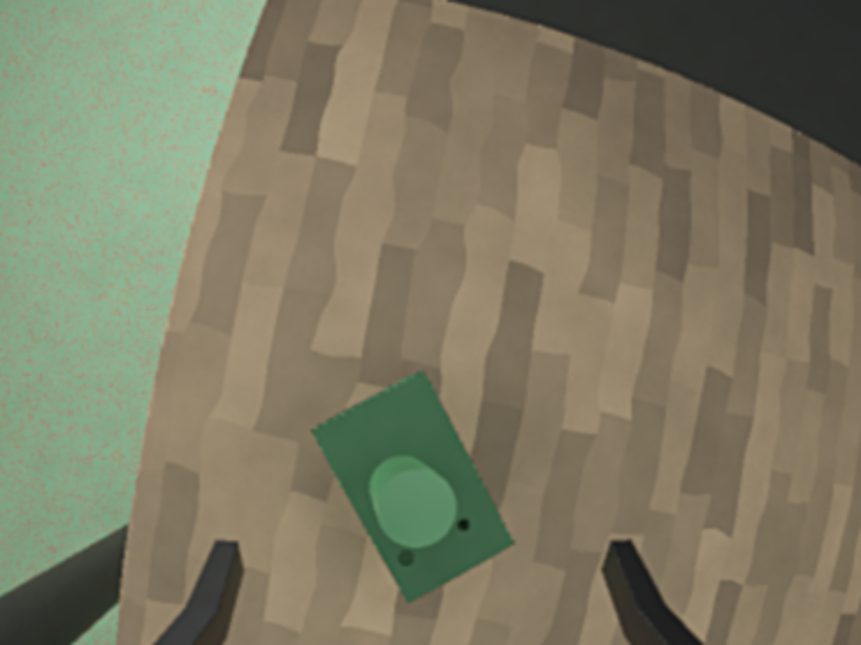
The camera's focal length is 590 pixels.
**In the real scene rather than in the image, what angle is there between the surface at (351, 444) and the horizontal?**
0 deg

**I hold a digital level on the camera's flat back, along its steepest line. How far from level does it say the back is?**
11 deg

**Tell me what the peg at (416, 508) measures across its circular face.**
30 millimetres

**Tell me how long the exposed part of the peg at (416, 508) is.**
55 millimetres

